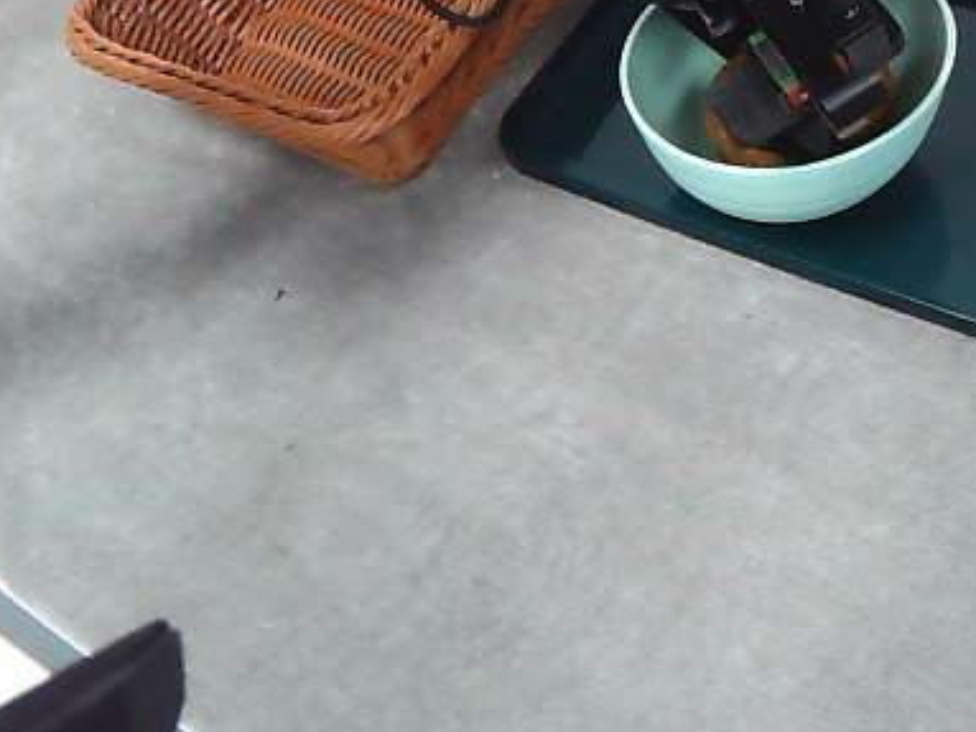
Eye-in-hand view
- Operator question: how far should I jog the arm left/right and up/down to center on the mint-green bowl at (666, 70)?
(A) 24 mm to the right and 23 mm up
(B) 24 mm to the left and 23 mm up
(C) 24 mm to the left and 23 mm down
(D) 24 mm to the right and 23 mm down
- A
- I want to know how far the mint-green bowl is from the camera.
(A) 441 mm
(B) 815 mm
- A
